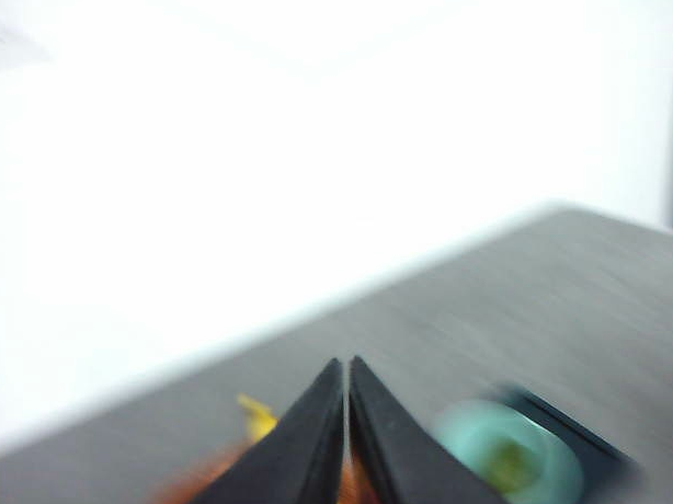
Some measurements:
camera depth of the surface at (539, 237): 1.05 metres
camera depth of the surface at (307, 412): 0.09 metres
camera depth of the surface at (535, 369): 0.70 metres
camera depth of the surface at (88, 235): 0.65 metres
